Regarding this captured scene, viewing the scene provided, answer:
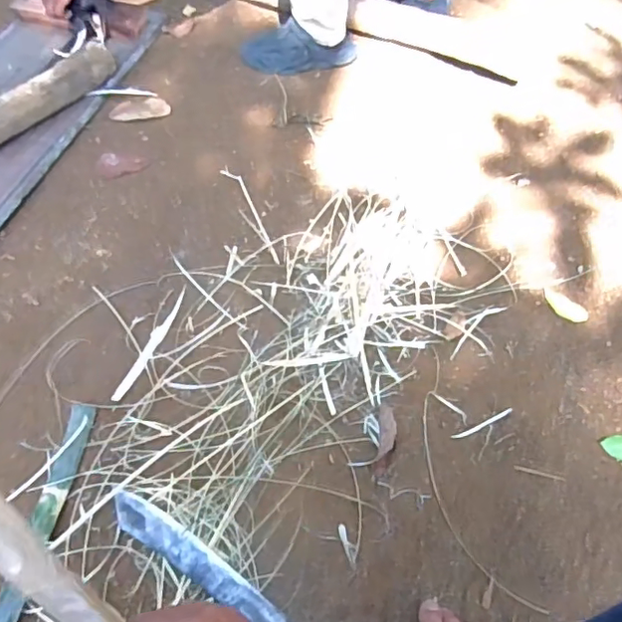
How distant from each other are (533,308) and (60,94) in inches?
40.65

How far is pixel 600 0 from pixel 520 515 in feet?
5.11

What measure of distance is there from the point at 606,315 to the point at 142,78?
111.3cm

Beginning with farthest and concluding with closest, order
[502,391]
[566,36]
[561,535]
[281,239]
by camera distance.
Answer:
[566,36] → [281,239] → [502,391] → [561,535]

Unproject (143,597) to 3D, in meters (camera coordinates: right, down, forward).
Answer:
(-0.203, 0.350, 0.696)

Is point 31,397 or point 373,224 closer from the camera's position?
point 31,397

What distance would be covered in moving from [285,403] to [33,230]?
23.40 inches

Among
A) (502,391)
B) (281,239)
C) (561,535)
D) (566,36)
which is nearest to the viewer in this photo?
(561,535)

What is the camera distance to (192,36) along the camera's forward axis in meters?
1.44

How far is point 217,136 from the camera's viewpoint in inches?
47.67

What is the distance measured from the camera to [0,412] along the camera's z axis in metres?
0.85

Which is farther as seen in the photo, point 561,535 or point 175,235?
point 175,235

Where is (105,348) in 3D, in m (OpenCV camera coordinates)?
(-0.322, 0.061, 0.915)

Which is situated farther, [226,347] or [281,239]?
[281,239]

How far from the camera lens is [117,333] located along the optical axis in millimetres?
928

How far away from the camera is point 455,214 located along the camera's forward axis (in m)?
1.08

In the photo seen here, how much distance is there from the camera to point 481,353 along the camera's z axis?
0.90m

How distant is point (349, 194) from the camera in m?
1.09

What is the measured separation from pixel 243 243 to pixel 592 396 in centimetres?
64.3

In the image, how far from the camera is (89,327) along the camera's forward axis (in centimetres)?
93.9

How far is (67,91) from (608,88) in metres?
1.23

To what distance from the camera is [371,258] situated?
1.00 m

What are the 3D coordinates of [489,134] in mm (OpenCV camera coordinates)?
(406, -399, 1269)
